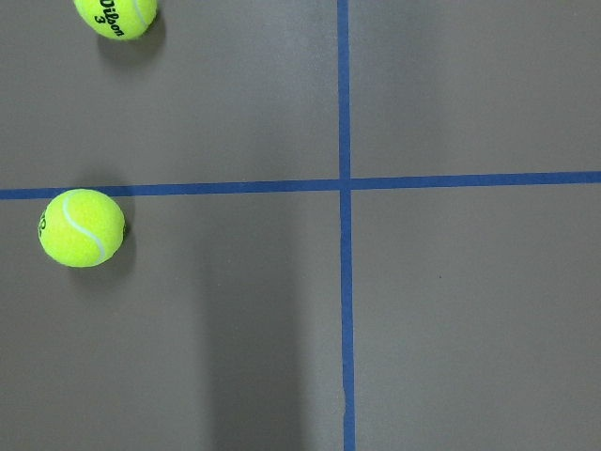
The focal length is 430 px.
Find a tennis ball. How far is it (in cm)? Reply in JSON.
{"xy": [82, 223], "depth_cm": 34.9}
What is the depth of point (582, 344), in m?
0.368
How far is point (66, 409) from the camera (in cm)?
40.9
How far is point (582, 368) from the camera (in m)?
0.367
